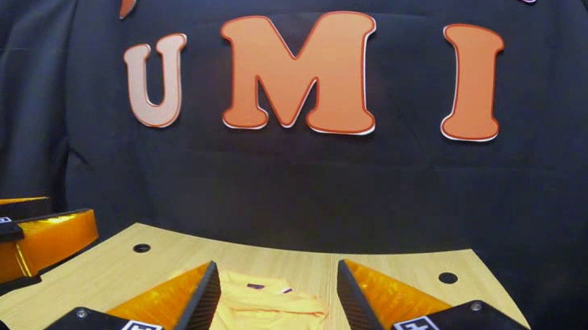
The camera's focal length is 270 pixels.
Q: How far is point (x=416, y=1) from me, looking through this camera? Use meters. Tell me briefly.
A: I'd say 0.425 metres.
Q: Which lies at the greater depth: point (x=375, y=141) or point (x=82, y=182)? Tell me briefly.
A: I think point (x=82, y=182).
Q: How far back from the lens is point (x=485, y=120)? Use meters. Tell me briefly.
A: It's 0.478 metres away.
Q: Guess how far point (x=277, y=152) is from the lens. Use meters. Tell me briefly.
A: Point (x=277, y=152) sits about 0.606 metres away.
